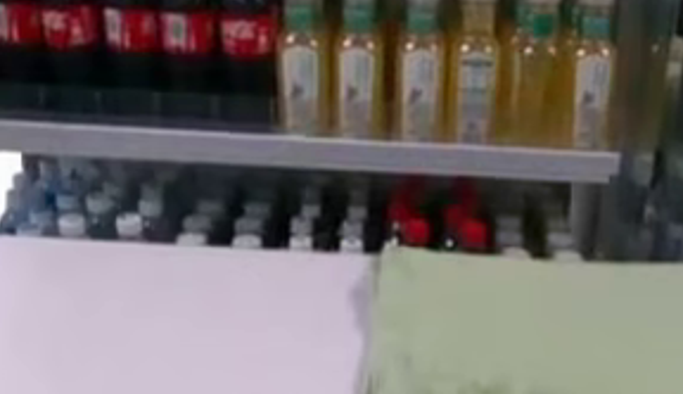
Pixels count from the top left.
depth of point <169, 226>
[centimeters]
around 110.7 centimeters
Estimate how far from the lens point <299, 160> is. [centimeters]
around 98.2 centimeters
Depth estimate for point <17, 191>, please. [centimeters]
around 122.3 centimeters
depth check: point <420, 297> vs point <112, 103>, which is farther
point <112, 103>
